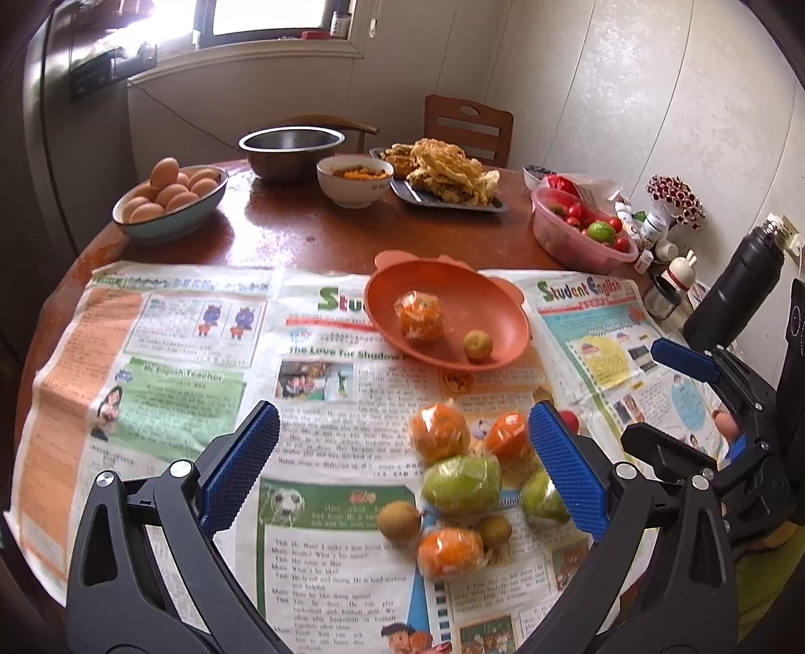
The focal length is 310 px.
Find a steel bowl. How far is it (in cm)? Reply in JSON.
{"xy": [292, 150], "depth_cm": 39.6}
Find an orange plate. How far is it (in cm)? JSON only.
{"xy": [493, 307], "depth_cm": 31.2}
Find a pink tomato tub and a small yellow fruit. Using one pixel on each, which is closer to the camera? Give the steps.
Pink tomato tub: pixel (574, 236), depth ~ 37.2 cm
Small yellow fruit: pixel (478, 345), depth ~ 25.6 cm
Depths: 25.6 < 37.2
Answer: small yellow fruit
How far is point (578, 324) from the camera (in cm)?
34.0
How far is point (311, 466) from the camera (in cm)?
18.5
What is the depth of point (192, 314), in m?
0.25
